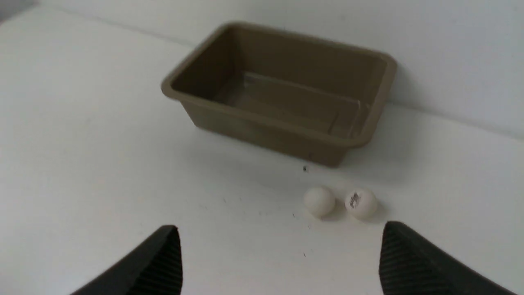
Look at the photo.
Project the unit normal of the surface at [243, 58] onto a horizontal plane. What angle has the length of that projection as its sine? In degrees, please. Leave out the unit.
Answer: 82
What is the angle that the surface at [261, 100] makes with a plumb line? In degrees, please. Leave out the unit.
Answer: 90
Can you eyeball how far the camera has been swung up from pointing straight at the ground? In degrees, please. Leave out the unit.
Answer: 43
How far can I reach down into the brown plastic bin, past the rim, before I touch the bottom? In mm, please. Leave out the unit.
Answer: 92
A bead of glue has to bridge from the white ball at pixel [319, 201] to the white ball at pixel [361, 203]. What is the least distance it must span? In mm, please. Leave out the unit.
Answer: 12
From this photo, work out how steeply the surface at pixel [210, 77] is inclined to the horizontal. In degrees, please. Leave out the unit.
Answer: 76
